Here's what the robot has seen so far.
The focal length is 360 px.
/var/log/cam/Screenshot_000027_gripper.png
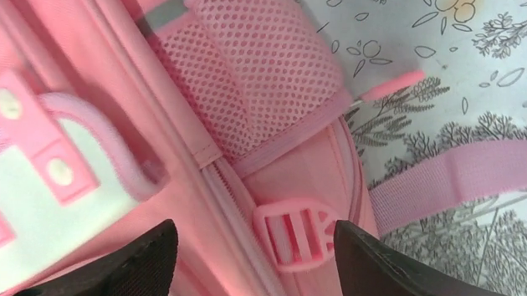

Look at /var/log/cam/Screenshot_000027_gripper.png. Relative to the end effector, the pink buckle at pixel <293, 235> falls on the right.
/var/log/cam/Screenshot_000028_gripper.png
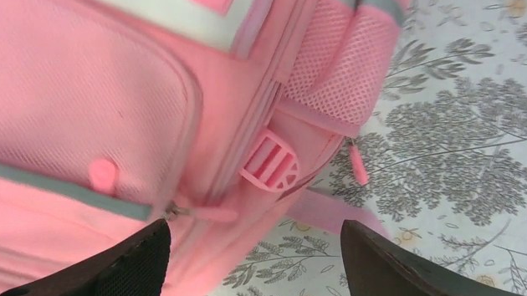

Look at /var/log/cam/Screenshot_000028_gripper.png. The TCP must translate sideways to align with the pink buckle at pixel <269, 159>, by 0.7 cm to the right.
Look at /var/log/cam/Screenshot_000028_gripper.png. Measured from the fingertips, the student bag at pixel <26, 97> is 14.6 cm away.
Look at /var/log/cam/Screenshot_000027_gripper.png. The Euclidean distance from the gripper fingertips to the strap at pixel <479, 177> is 11.0 cm.
